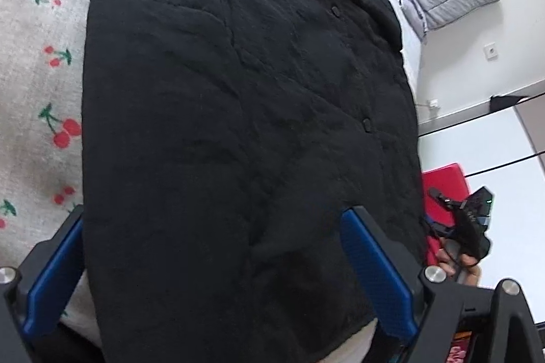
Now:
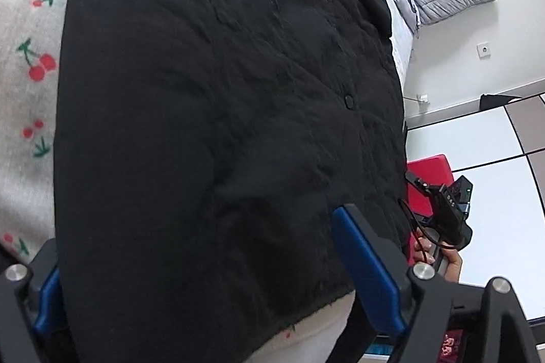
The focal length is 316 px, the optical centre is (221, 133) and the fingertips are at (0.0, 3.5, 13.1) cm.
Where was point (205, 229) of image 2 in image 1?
[242, 297]
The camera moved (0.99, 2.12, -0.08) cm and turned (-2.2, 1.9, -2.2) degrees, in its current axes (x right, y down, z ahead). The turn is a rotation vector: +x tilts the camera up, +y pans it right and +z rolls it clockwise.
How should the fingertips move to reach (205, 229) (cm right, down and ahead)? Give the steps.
Match in image 1: (242, 297)
Lens distortion: too large to triangulate
Estimated depth ~ 12.8 cm
Right of the camera = (x - centre x) * depth / focal length = (205 - 221) * 12.8 / 316 = -0.6 cm
Down from the camera = (y - centre y) * depth / focal length = (229 - 133) * 12.8 / 316 = 3.9 cm
From the fingertips = (right, down, depth) - fingertips = (-0.6, 3.9, 12.8) - (0.0, 3.5, 13.1) = (-0.6, 0.4, -0.3) cm
Would the fingertips close on that exact spot? yes
